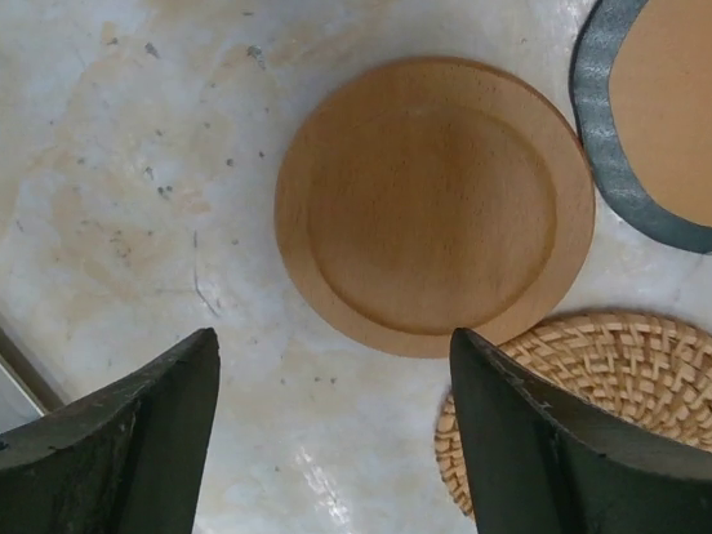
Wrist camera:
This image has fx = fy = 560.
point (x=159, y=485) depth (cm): 9.7
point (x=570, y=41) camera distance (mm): 139
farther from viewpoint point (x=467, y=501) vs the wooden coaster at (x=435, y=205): point (x=467, y=501)
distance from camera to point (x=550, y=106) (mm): 145
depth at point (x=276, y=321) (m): 0.187
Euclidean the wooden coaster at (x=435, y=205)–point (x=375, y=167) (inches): 0.8
